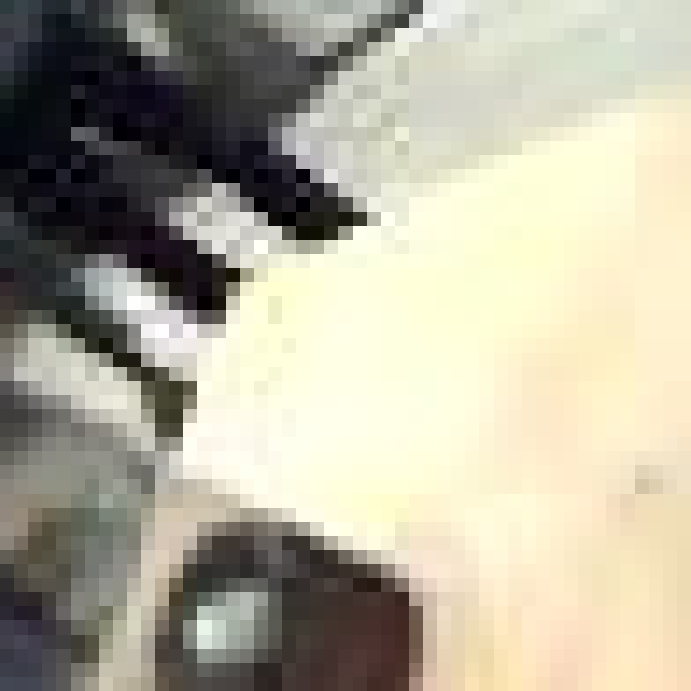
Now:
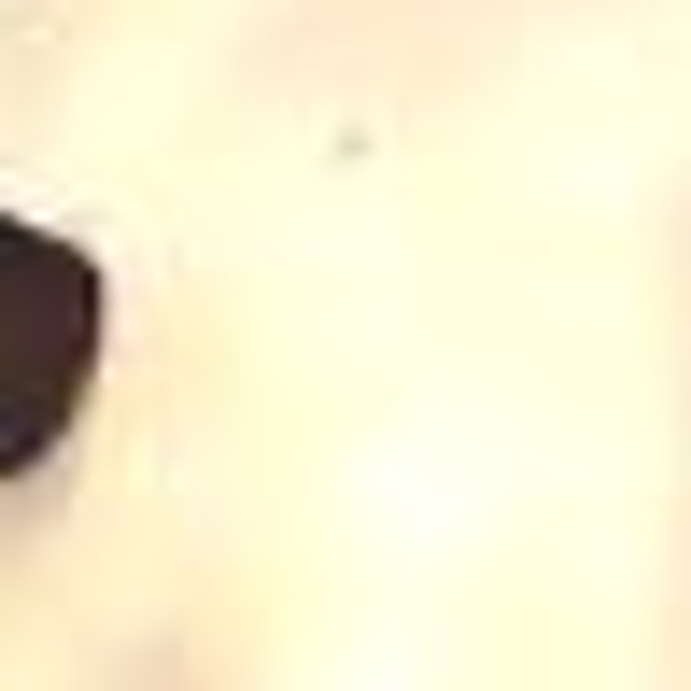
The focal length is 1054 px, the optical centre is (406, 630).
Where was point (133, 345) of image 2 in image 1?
[451, 664]
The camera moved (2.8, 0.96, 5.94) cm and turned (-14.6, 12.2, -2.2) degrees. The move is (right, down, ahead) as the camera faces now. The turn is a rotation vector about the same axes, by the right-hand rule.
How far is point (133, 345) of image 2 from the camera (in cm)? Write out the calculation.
Match in image 1: (451, 664)
Lens distortion: too large to triangulate
Depth: about 42.5 cm
